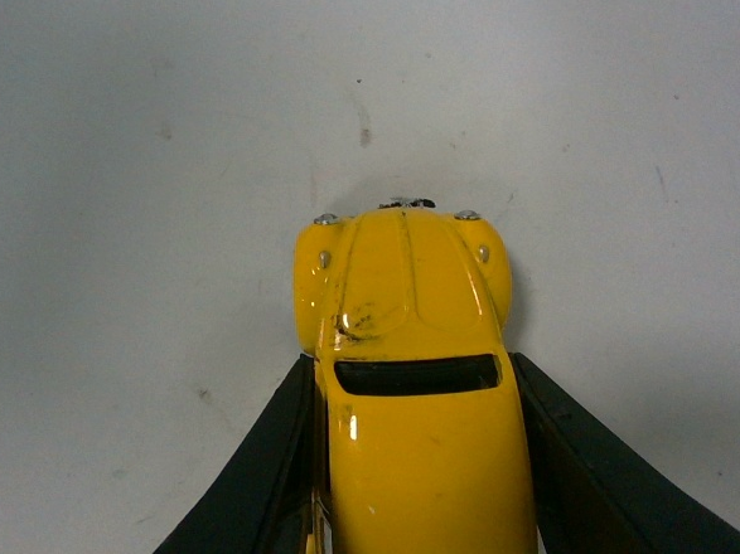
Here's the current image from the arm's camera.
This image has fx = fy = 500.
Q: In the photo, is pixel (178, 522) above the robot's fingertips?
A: No.
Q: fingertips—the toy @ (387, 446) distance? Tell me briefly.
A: Distance is 22 millimetres.
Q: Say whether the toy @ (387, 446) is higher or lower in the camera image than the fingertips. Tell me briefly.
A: In the camera image, the toy @ (387, 446) appears lower than the fingertips.
